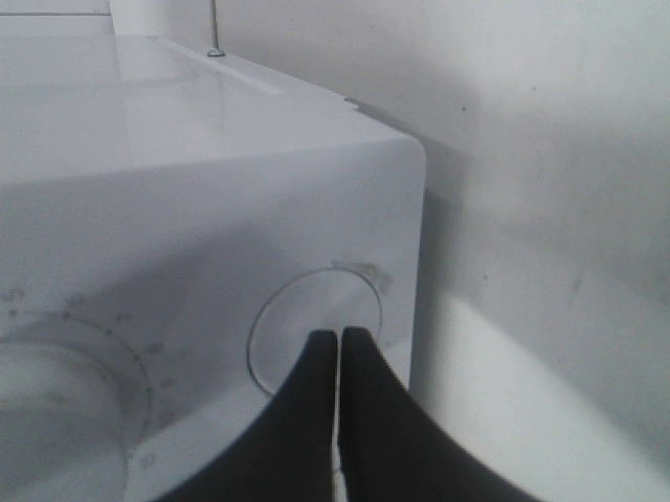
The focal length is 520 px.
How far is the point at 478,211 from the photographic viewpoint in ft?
0.439

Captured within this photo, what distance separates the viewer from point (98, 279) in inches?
3.84

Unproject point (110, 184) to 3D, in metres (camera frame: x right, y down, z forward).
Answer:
(-0.040, -0.008, 0.093)

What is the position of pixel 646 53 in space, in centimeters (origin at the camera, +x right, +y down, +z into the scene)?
(5.2, -3.0, 8.9)

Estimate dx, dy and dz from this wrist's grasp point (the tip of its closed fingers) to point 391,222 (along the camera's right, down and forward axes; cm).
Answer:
(1.3, -3.4, 0.3)

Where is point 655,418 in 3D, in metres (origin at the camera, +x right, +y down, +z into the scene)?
(0.059, 0.035, 0.098)

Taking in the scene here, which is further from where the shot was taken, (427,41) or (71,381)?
(427,41)

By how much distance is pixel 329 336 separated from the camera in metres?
0.113

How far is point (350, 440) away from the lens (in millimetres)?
94

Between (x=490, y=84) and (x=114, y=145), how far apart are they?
0.277 ft

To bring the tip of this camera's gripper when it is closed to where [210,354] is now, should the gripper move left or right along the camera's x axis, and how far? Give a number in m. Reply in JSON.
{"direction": "left", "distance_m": 0.027}

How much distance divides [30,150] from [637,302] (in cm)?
11.8

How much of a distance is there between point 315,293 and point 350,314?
1.2 cm

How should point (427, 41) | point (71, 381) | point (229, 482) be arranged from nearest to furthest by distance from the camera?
point (229, 482)
point (71, 381)
point (427, 41)

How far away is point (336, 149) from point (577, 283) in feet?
0.189

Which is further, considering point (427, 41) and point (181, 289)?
point (427, 41)

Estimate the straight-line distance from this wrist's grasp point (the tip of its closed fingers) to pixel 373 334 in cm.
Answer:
1.7

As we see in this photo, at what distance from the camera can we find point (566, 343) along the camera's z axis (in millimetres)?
114

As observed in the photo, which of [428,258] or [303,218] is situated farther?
[428,258]

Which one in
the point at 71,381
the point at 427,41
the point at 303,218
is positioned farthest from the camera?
the point at 427,41

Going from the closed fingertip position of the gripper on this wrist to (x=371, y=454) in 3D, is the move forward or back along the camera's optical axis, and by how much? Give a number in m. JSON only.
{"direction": "back", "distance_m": 0.049}

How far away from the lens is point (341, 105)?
0.150 meters

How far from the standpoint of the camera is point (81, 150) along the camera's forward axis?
103 mm

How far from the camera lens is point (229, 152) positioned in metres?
0.105

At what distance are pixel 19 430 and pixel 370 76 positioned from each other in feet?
0.446

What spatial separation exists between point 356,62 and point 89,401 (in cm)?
13.4

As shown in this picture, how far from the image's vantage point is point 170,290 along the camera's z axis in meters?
0.104
